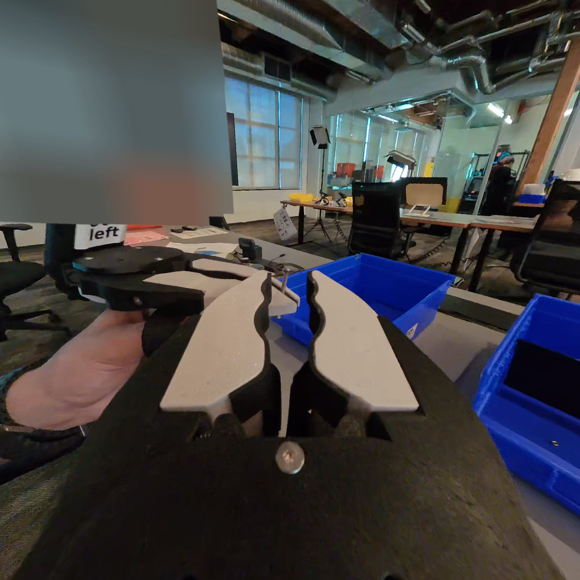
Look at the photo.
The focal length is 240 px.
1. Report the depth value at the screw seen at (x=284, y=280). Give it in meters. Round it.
0.16
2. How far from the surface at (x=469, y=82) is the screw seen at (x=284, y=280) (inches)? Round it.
248
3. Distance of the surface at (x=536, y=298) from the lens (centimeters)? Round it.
39
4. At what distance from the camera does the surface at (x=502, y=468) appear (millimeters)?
52
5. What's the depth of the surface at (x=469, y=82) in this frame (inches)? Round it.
167
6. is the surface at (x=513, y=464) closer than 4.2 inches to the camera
no
